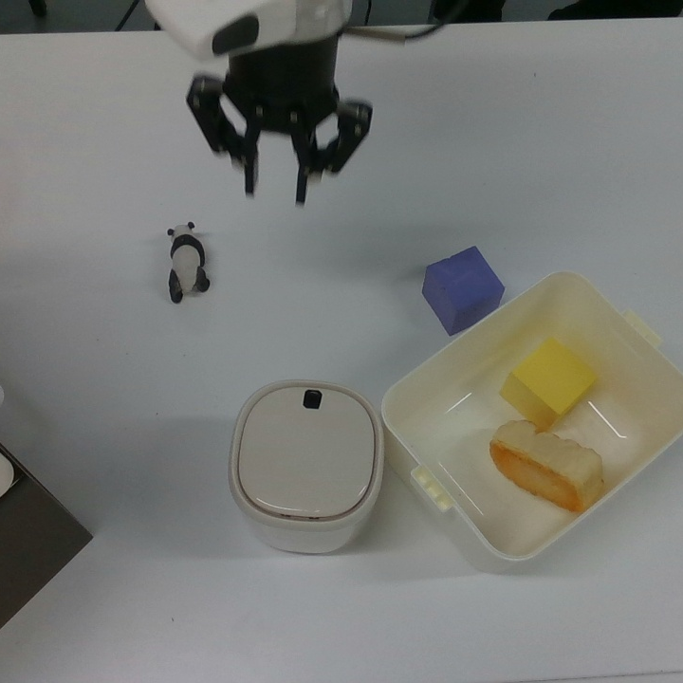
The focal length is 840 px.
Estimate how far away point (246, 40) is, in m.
0.51
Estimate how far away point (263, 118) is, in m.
0.61
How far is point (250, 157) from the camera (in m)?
0.66
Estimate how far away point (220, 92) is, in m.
0.62
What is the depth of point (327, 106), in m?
0.61
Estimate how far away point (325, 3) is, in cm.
51.5
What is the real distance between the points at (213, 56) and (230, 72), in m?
0.08
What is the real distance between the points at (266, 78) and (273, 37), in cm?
4.6
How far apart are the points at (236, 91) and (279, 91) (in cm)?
5.3
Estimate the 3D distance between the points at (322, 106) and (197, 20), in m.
0.14
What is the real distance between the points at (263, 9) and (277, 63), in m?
0.05
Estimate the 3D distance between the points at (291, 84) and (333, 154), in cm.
8.8
